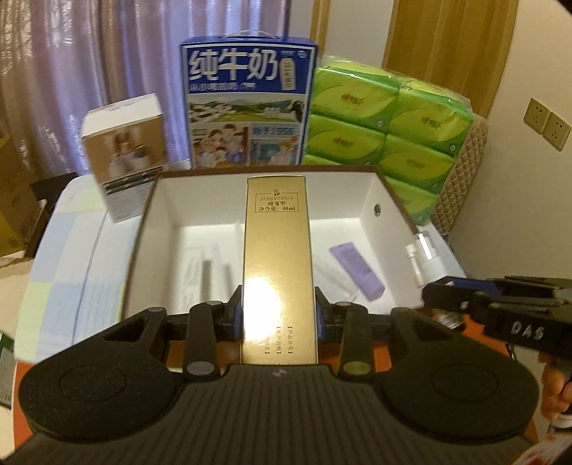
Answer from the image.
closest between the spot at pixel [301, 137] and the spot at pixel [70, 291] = spot at pixel [70, 291]
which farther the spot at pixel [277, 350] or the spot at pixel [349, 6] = spot at pixel [349, 6]
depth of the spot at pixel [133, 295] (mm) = 235
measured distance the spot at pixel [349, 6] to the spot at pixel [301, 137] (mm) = 487
